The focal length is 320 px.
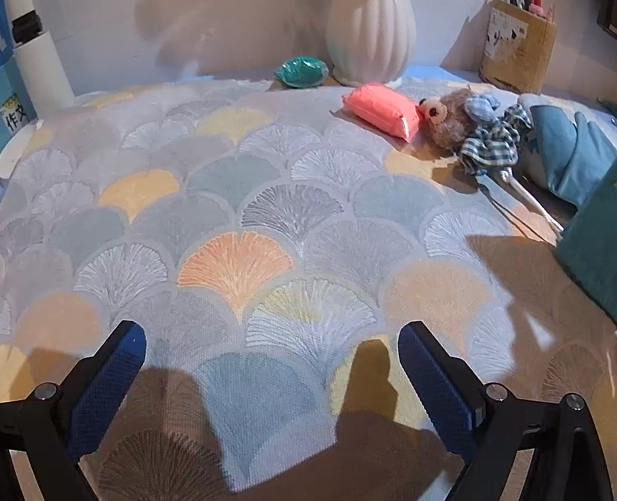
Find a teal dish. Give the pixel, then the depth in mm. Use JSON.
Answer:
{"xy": [302, 71], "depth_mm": 253}

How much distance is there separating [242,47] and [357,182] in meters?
0.243

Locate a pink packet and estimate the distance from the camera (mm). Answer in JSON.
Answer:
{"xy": [380, 110], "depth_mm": 216}

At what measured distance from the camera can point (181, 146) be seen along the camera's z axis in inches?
8.36

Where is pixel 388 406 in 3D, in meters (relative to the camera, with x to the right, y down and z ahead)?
(0.033, 0.062, 0.115)

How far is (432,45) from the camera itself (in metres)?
0.335

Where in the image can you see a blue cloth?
(570, 155)

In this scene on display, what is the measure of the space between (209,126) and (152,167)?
0.193 ft

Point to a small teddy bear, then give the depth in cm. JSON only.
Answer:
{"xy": [451, 119], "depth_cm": 19.2}

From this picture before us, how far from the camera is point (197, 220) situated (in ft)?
0.557

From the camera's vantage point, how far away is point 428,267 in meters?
0.156

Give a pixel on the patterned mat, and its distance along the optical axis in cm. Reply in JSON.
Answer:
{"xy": [237, 260], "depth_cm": 15.5}

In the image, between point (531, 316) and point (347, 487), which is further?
point (531, 316)

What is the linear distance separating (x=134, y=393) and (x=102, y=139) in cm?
20.7

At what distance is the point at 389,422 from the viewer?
111mm

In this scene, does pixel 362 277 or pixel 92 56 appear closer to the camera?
pixel 362 277

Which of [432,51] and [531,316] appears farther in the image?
[432,51]

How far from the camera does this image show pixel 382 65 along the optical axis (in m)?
0.257

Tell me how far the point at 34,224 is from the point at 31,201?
26mm

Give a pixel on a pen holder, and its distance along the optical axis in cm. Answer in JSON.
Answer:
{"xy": [516, 46], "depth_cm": 26.9}

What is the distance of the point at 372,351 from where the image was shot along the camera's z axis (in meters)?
0.129

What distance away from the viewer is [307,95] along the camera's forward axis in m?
0.258

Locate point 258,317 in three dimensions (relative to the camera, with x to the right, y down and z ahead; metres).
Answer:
(-0.021, 0.030, 0.137)
